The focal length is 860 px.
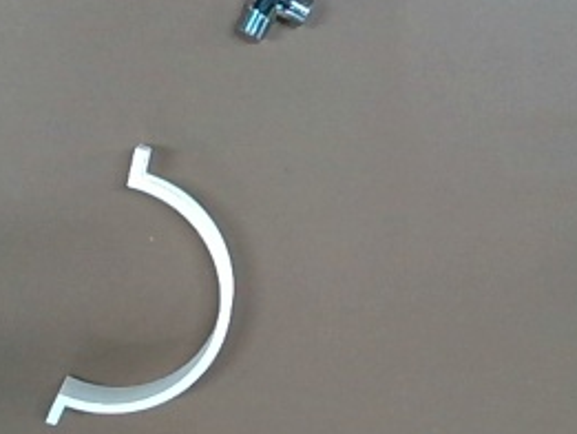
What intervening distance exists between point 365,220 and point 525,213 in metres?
0.10

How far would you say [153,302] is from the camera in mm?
575

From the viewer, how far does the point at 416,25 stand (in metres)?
0.54

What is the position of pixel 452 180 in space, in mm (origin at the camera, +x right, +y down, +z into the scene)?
(106, -24, 564)

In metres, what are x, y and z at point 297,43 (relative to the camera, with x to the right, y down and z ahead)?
(0.005, -0.111, 0.543)

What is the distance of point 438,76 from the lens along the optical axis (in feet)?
1.80

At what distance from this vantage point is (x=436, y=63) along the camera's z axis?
54.8 cm

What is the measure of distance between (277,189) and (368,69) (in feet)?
0.32

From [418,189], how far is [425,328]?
9.4 centimetres

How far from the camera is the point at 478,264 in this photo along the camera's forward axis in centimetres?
57.6

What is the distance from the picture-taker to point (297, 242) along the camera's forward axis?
0.57 meters

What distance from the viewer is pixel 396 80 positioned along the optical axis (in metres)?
0.55

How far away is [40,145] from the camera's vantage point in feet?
1.81

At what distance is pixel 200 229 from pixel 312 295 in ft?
0.29

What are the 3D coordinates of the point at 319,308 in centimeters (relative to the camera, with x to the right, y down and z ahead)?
(2.0, 6.0, 57.9)

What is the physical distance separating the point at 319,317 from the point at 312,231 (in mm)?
59

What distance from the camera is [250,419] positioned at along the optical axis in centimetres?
59.3

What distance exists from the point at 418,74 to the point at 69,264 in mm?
261
